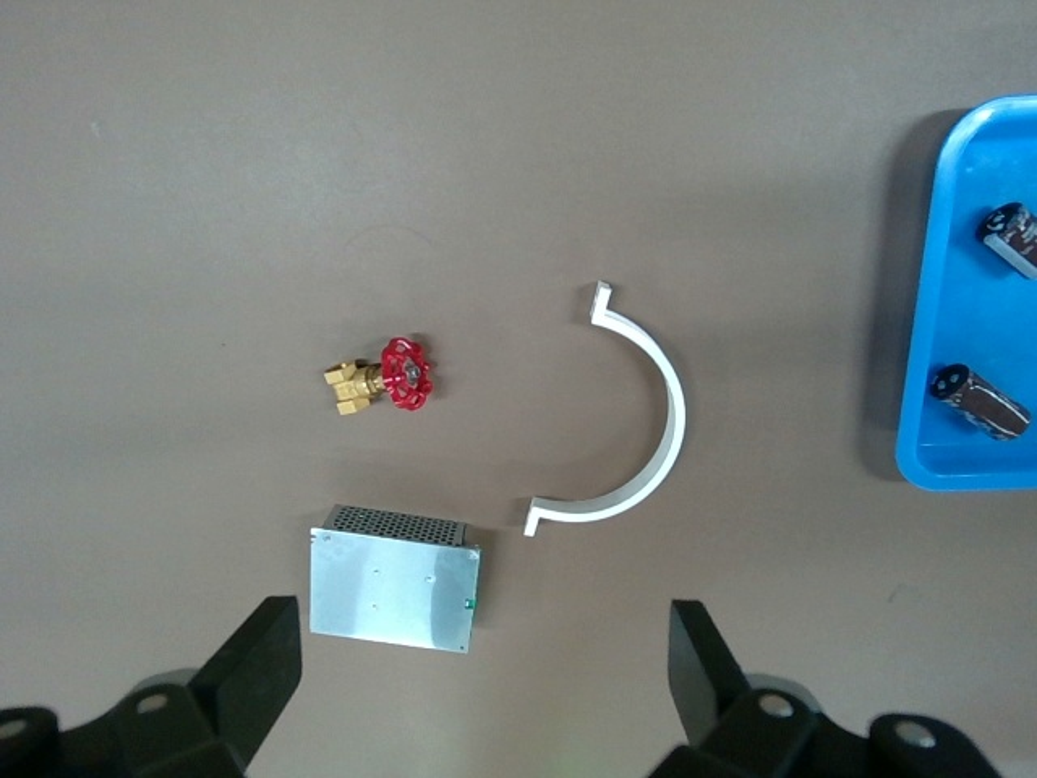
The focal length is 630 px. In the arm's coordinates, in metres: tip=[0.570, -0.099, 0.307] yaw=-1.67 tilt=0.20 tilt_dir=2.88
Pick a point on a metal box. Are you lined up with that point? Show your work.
Metal box: pixel (394, 576)
Spot straight below the gripper: (522, 360)
Error right in the image ≈ -0.101 m
Error up in the image ≈ -0.163 m
Image right, in the arm's axes = (cos(yaw), sin(yaw)) = (cos(-1.67), sin(-1.67)) = (-0.099, -0.995)
Image up, in the arm's axes = (-sin(yaw), cos(yaw)) = (0.995, -0.099)
Move = error right × image right + error up × image up = -0.101 × (-0.099, -0.995) + (-0.163) × (0.995, -0.099) = (-0.152, 0.117) m
New position = tip + move = (0.570, -0.099) + (-0.152, 0.117) = (0.418, 0.018) m
Distance to move = √((-0.152)² + 0.117²) = 0.192 m
Lined up (within 0.02 m)? 0.192 ≥ 0.02, so no
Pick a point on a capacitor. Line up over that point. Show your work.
Capacitor: pixel (979, 401)
Spot straight below the gripper: (522, 360)
Error right in the image ≈ 0.319 m
Error up in the image ≈ -0.026 m
Image right, in the arm's axes = (cos(yaw), sin(yaw)) = (cos(-1.67), sin(-1.67)) = (-0.099, -0.995)
Image up, in the arm's axes = (-sin(yaw), cos(yaw)) = (0.995, -0.099)
Move = error right × image right + error up × image up = 0.319 × (-0.099, -0.995) + (-0.026) × (0.995, -0.099) = (-0.057, -0.315) m
New position = tip + move = (0.570, -0.099) + (-0.057, -0.315) = (0.513, -0.414) m
Distance to move = √((-0.057)² + (-0.315)²) = 0.320 m
Lined up already (within 0.02 m)? 0.320 ≥ 0.02, so no
